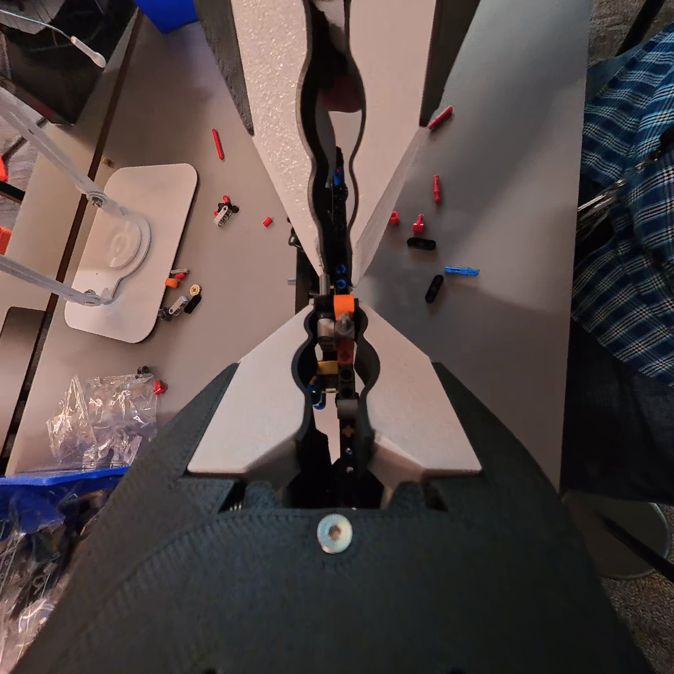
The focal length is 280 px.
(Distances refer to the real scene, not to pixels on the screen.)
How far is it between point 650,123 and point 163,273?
1.478ft

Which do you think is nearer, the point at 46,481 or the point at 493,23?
the point at 46,481

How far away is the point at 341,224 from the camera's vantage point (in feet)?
0.45

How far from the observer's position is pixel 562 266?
20.0cm

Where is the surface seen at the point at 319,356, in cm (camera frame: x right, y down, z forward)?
(-0.9, 1.0, 13.9)

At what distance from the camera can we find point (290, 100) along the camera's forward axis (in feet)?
0.32

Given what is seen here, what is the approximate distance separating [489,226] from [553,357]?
0.357 feet

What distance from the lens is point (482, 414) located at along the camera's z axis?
76mm

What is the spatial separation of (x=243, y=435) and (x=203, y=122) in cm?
43.7

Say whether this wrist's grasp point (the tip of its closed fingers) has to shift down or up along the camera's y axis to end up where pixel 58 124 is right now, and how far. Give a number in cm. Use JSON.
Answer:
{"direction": "up", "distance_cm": 34.5}

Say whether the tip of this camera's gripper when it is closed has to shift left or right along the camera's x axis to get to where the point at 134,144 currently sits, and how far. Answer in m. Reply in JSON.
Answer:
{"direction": "left", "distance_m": 0.284}

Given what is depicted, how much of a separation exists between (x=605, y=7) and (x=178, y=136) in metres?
1.51

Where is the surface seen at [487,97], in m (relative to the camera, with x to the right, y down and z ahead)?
(0.128, -0.204, 0.241)

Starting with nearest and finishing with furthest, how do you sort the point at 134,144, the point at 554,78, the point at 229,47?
the point at 229,47, the point at 554,78, the point at 134,144

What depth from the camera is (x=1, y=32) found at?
0.37 metres

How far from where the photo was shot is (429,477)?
0.204ft

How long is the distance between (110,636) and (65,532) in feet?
0.90

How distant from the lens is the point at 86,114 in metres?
0.45

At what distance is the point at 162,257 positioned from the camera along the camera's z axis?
33.3 centimetres

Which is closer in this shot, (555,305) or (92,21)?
(555,305)

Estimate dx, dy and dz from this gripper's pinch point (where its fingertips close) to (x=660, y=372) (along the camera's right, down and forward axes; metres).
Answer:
(0.265, 0.045, 0.080)

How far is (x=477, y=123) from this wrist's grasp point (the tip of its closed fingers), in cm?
22.2

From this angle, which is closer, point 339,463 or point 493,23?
point 339,463

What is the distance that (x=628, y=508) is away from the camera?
0.70m

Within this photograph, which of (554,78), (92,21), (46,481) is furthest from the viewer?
(92,21)

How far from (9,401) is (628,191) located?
715 millimetres

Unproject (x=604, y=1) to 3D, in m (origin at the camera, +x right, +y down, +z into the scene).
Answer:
(0.906, -1.137, 0.957)
